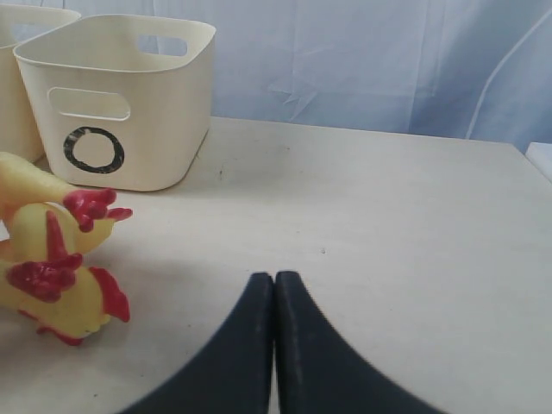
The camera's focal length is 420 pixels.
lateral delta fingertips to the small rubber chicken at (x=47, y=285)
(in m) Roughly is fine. left: 0.13 m
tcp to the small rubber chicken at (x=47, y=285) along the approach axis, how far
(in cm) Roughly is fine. around 11 cm
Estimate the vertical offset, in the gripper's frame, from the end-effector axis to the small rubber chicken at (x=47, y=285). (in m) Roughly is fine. down: 0.07 m
